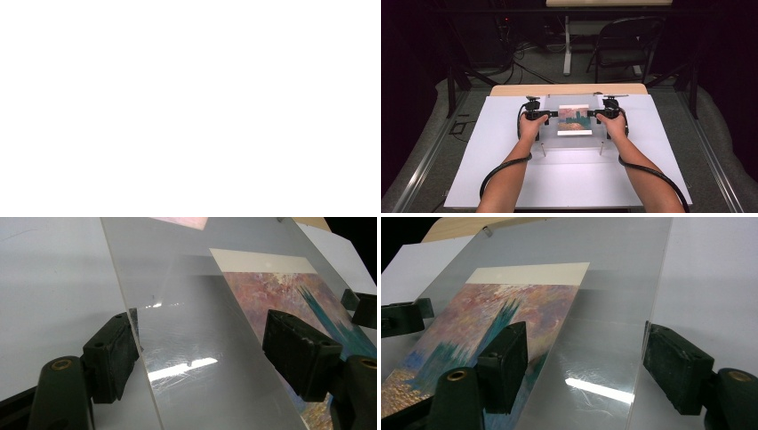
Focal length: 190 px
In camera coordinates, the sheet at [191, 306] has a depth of 0.145 m.
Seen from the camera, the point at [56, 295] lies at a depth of 0.104 m.
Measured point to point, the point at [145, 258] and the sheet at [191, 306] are 0.048 m apart.
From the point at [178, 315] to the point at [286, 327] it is 0.073 m.
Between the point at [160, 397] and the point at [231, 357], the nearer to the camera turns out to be the point at [160, 397].
